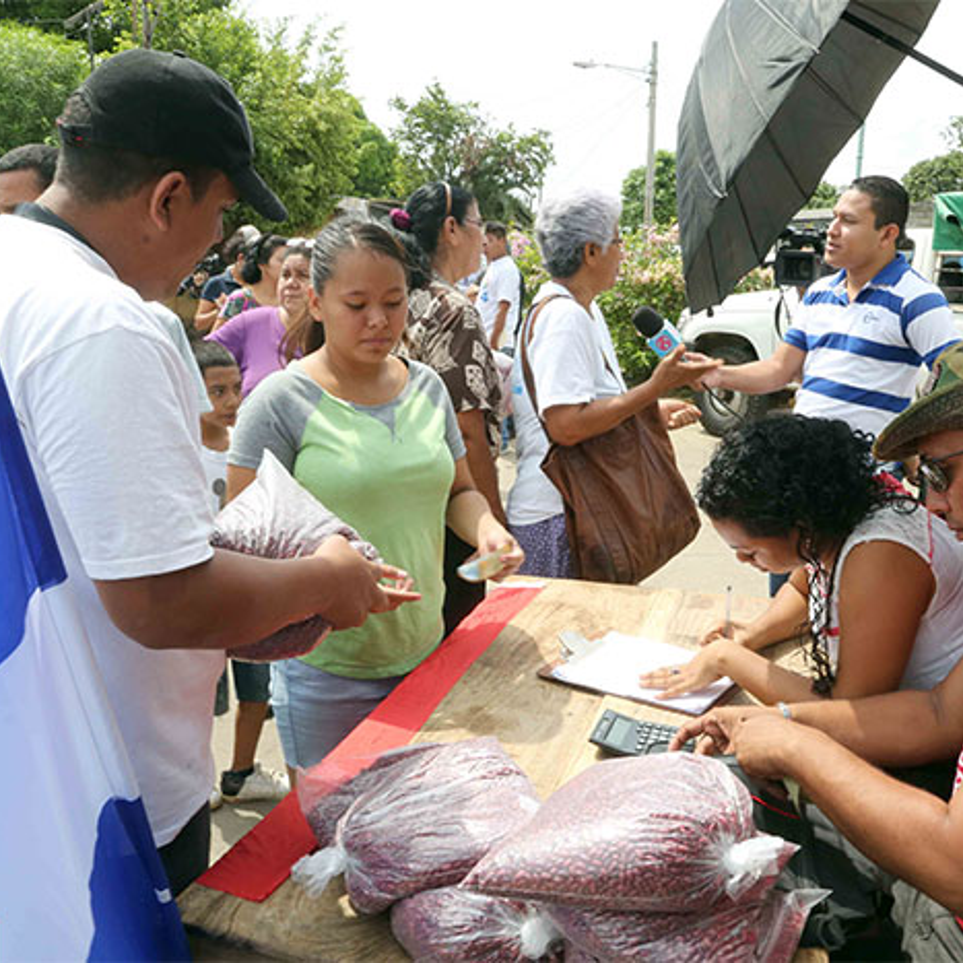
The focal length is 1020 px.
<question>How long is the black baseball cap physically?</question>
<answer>Around 0.263 m, longest side.</answer>
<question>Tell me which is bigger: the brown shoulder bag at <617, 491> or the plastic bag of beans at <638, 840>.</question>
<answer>The brown shoulder bag, I'd say.</answer>
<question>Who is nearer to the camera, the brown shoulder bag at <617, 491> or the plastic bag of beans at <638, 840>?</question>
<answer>The plastic bag of beans is nearer.</answer>
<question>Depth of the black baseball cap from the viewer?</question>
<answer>About 1.123 m from the camera.</answer>
